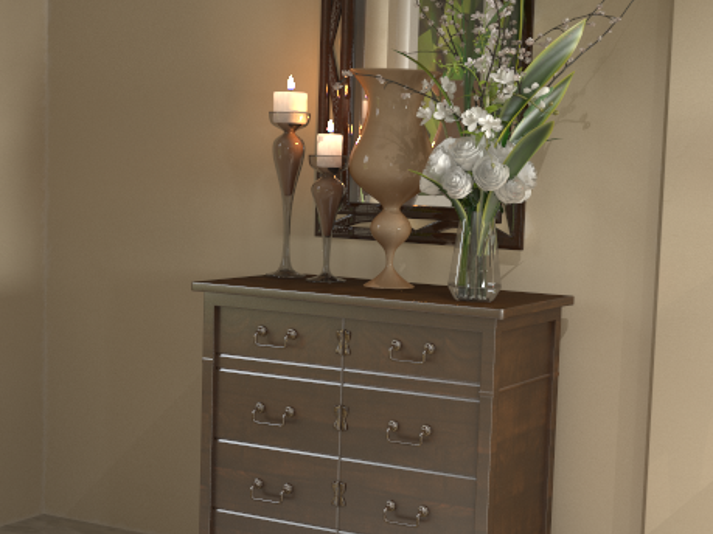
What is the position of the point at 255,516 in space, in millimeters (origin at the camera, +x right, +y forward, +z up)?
(-243, 3326, -603)

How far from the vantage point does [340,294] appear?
315cm

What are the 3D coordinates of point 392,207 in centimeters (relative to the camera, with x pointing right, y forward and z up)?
(9, 335, 14)

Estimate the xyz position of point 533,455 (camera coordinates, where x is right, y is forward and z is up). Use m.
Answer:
(0.42, 3.23, -0.45)

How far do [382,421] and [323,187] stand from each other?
2.08 ft

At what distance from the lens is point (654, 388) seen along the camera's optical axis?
3196 mm

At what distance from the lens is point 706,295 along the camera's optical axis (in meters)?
3.12

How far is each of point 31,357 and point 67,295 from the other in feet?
0.71

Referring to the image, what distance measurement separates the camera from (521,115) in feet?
11.0

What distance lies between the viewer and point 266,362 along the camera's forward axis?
129 inches

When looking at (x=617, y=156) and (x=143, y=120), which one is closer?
(x=617, y=156)

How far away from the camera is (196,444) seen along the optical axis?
3953 millimetres

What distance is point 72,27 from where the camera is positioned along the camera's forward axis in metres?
4.10

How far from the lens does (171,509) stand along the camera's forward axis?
4.01m

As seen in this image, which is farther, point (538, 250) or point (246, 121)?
point (246, 121)

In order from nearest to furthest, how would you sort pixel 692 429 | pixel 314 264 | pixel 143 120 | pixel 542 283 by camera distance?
1. pixel 692 429
2. pixel 542 283
3. pixel 314 264
4. pixel 143 120

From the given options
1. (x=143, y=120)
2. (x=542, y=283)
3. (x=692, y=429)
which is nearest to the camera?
(x=692, y=429)

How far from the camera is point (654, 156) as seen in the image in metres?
3.23

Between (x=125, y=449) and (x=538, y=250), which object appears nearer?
(x=538, y=250)

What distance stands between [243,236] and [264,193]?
0.46 feet

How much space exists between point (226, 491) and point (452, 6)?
128 cm

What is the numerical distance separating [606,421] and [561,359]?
19 centimetres

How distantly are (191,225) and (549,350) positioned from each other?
117 centimetres
